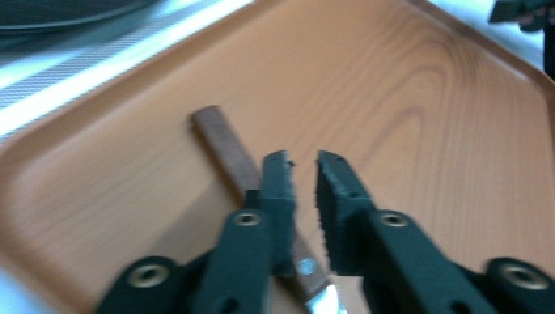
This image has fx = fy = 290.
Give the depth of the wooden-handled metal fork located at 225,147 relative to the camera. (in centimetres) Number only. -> 13.6
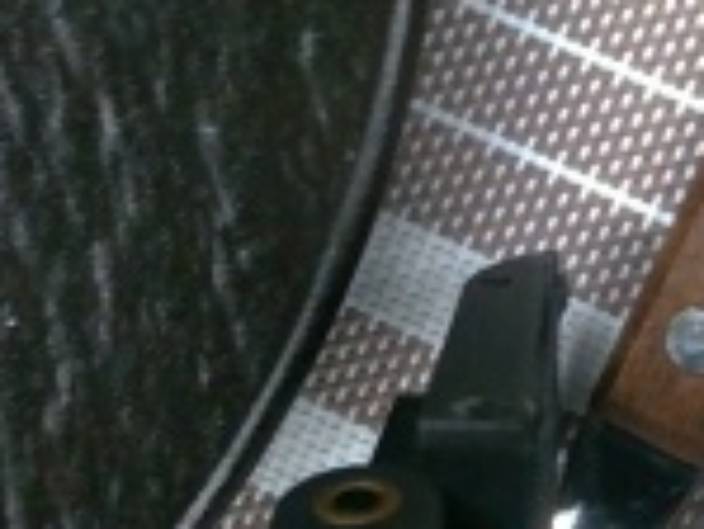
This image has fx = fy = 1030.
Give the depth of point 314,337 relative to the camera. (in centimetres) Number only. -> 9.5
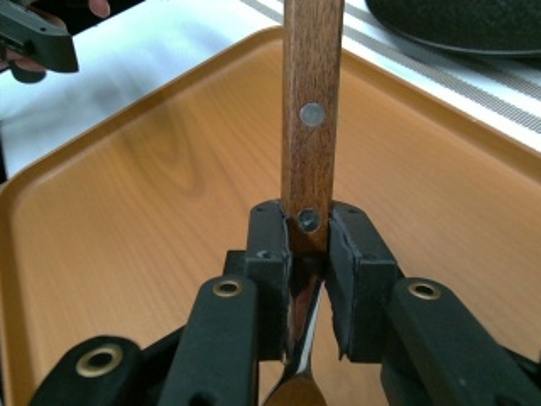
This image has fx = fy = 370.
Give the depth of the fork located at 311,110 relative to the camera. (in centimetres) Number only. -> 7.8
